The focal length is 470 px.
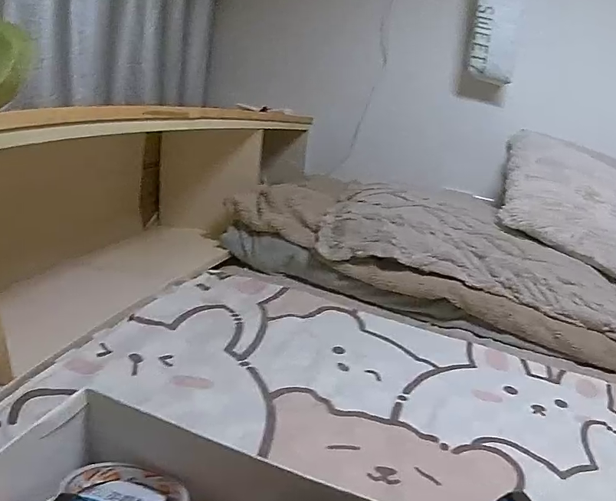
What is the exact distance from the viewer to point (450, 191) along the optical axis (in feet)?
3.907

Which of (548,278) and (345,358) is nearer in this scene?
(345,358)

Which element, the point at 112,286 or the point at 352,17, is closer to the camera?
the point at 112,286

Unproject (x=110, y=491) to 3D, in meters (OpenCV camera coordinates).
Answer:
(-0.135, 0.158, 0.268)

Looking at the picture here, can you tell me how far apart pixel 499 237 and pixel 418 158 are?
1.357ft

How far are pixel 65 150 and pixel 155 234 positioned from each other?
1.012ft

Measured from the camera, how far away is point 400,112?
48.59 inches

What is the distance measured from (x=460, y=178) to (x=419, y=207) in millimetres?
374

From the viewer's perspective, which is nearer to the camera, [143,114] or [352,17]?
[143,114]

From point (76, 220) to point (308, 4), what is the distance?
871 mm

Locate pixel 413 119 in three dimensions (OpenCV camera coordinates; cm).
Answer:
(28.1, -36.4, 122.9)

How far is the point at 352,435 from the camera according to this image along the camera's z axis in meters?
0.498

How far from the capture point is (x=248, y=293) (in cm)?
79.1

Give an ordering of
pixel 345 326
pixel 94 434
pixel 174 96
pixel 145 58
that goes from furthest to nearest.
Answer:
pixel 174 96
pixel 145 58
pixel 345 326
pixel 94 434

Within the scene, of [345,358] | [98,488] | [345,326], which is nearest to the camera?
[98,488]

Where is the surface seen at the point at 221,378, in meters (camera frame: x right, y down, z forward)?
(-0.106, 0.154, 0.551)

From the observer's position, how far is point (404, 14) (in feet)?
3.797

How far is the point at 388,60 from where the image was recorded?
1.206 m

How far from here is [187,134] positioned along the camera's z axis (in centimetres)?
103.6

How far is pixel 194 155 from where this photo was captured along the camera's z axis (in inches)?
40.96

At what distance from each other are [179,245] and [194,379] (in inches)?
18.62

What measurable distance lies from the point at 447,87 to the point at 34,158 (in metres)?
0.988

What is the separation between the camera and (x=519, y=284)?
830 mm
